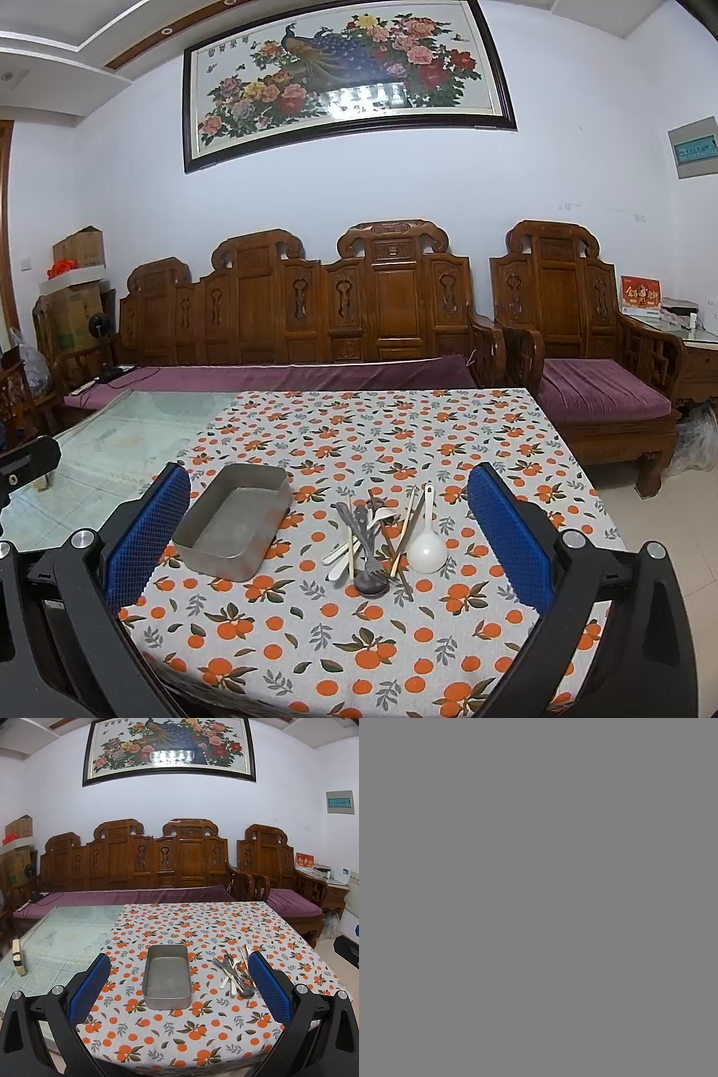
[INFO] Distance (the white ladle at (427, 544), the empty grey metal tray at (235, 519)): 1.0 ft
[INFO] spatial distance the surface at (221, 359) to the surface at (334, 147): 4.1 ft
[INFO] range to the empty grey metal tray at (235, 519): 1.6 ft
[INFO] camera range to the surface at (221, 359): 5.6 ft
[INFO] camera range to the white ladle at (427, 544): 1.3 ft
